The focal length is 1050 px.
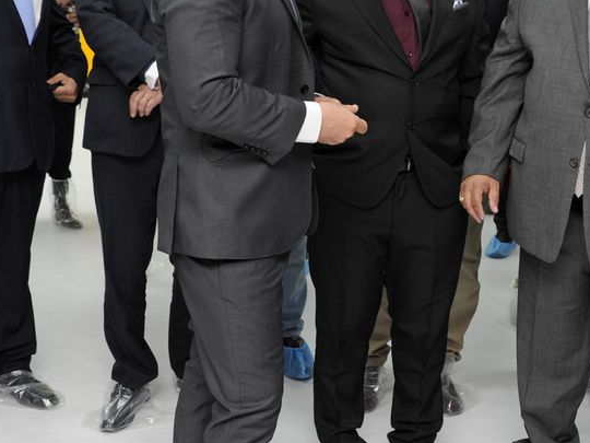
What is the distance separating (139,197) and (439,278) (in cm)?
107

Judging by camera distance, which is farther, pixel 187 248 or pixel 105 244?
pixel 105 244

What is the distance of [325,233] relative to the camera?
2.86 metres

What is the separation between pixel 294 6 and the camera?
2.41 metres

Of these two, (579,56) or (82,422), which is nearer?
(579,56)

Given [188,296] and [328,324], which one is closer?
[188,296]

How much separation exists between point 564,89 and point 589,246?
0.40m

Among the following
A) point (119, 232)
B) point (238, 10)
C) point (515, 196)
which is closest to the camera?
point (238, 10)

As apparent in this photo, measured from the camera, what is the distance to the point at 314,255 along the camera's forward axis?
290 centimetres

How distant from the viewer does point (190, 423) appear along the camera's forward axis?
105 inches

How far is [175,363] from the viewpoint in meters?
3.66

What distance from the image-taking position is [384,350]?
367 centimetres

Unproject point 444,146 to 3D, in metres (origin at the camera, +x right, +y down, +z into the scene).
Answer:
(0.41, -0.21, 2.85)

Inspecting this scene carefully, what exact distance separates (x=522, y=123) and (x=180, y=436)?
3.96 ft

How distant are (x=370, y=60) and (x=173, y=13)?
703mm

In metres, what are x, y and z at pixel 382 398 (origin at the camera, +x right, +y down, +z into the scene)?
(0.31, 0.61, 3.65)

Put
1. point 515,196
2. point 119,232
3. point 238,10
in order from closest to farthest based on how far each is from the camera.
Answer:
point 238,10 < point 515,196 < point 119,232

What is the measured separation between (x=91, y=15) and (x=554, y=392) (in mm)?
1813

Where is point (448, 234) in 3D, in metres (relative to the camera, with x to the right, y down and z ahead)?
(0.43, 0.04, 2.89)

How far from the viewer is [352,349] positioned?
293 cm

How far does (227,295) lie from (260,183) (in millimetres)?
262

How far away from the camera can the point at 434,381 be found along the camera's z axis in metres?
2.99

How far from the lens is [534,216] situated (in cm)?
274
